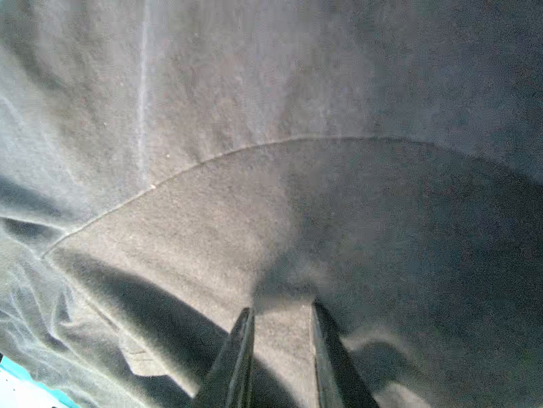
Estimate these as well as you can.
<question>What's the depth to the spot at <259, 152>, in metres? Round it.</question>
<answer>Roughly 0.08 m.</answer>
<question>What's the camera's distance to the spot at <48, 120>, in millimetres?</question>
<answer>Roughly 98 mm from the viewpoint.</answer>
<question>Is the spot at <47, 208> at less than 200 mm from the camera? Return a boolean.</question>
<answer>true</answer>
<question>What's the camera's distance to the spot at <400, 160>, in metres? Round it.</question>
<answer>It's 0.06 m away.</answer>
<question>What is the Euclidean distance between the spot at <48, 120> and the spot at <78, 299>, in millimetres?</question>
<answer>Around 111 mm, point to point.</answer>
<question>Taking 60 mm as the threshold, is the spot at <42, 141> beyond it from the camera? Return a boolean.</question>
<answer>true</answer>
